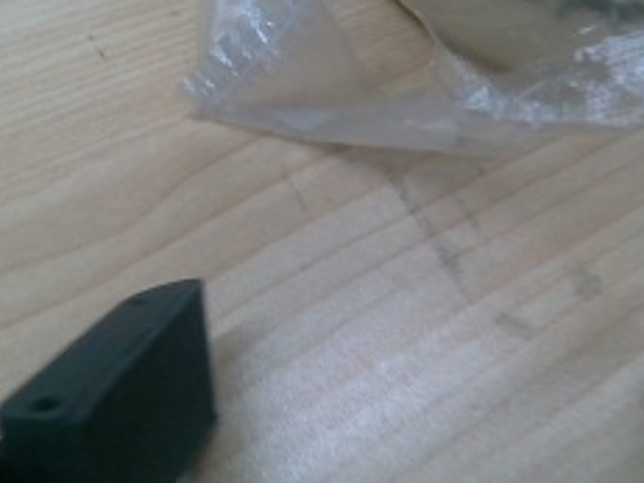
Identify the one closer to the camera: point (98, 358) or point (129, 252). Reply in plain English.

Closer: point (98, 358)

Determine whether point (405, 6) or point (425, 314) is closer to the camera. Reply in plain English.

Pretty sure it's point (425, 314).

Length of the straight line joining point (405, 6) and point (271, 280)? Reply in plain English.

I get 2.9 inches.

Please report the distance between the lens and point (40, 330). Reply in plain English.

The camera is 4.6 inches from point (40, 330).

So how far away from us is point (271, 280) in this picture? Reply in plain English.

4.7 inches from the camera.

